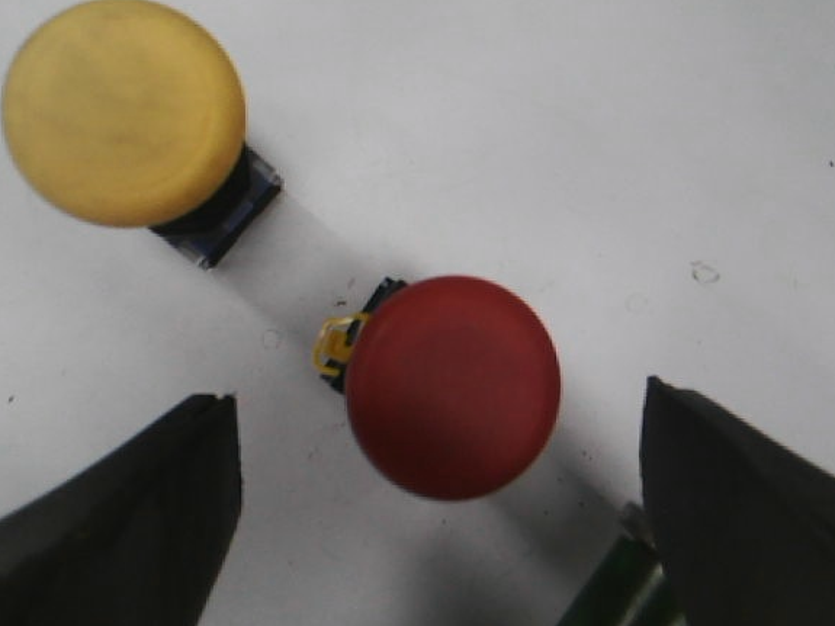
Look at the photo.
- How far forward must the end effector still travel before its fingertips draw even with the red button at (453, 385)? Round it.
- 1cm
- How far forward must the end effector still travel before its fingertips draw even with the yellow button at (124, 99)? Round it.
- 2cm
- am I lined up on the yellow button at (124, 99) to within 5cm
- no
